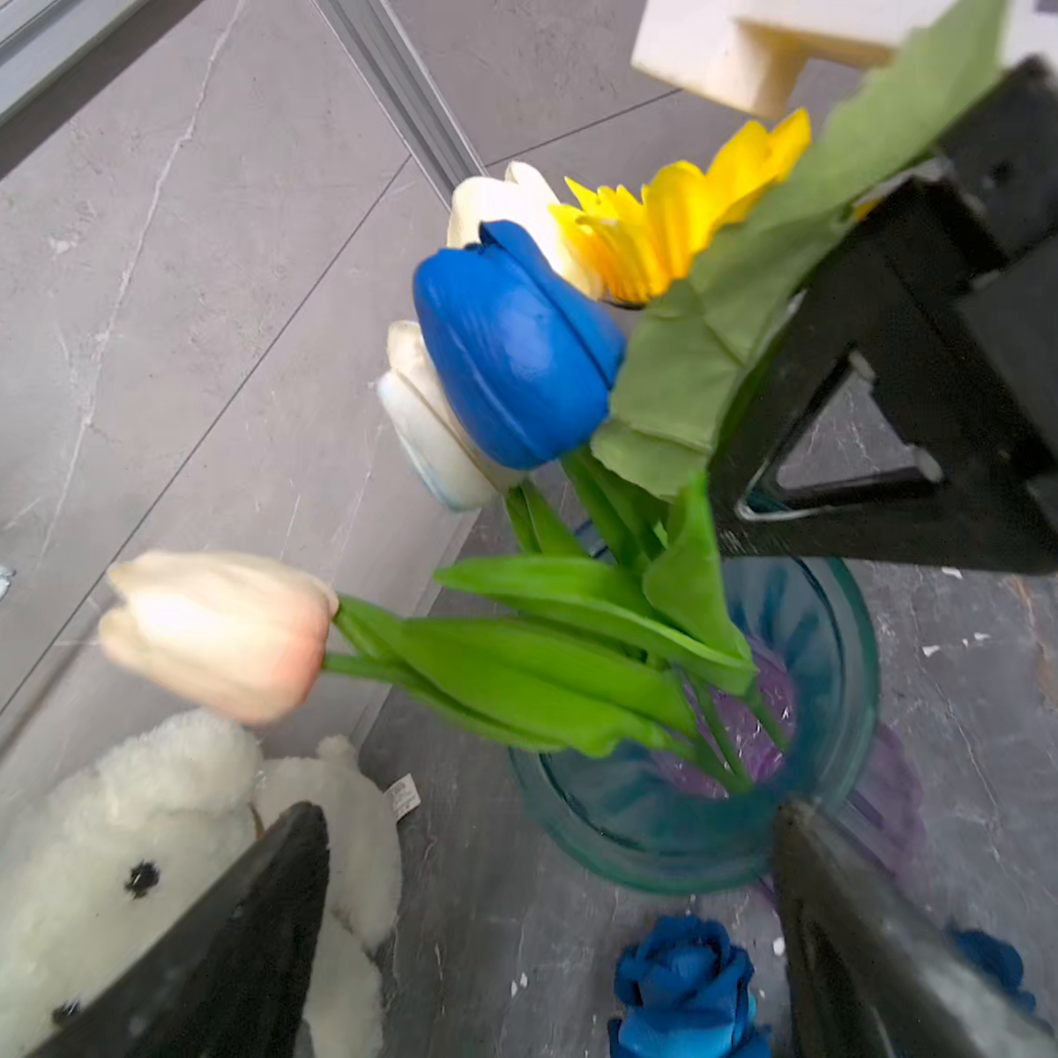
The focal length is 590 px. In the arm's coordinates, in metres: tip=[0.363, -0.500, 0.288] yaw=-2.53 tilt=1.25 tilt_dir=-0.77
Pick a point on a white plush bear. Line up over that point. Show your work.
White plush bear: at (115, 853)
Going straight down, the gripper lands at: (838, 991)
Offset right in the image: about -0.277 m
Offset up in the image: about 0.046 m
Image right, in the arm's axes = (cos(yaw), sin(yaw)) = (cos(-2.53), sin(-2.53)) = (-0.819, -0.574)
Image up, in the arm's axes = (-sin(yaw), cos(yaw)) = (0.574, -0.819)
Move = offset right * image right + offset up * image up = -0.277 * (-0.819, -0.574) + 0.046 * (0.574, -0.819) = (0.253, 0.121) m
New position = tip + move = (0.363, -0.500) + (0.253, 0.121) = (0.616, -0.379) m
Length of the move = sqrt(0.253^2 + 0.121^2) = 0.280 m
Lined up to begin with (within 0.02 m)? 0.280 >= 0.02, so no
